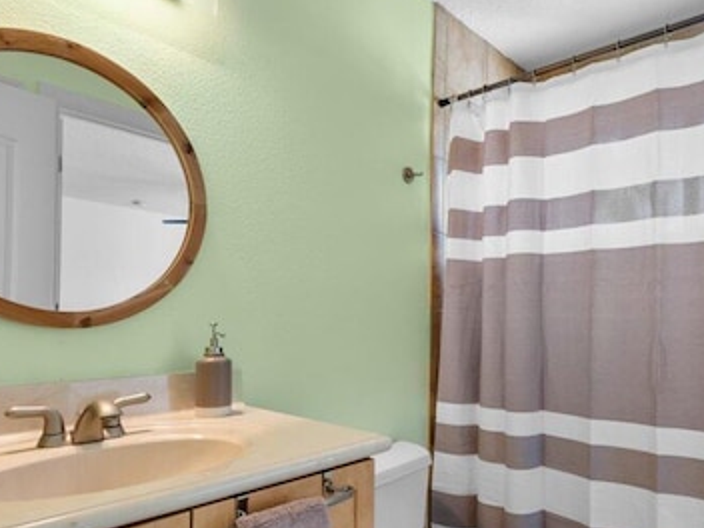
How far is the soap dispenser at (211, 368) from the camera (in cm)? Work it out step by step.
Edges: (214, 322), (214, 412)
Physical size ≈ 21.3 cm
Size in pixels = 412 - 322 = 90 px
Focal length ≈ 510 px
Depth = focal length · physical size / size in pixels = 510 · 21.3 / 90 = 120.7 cm
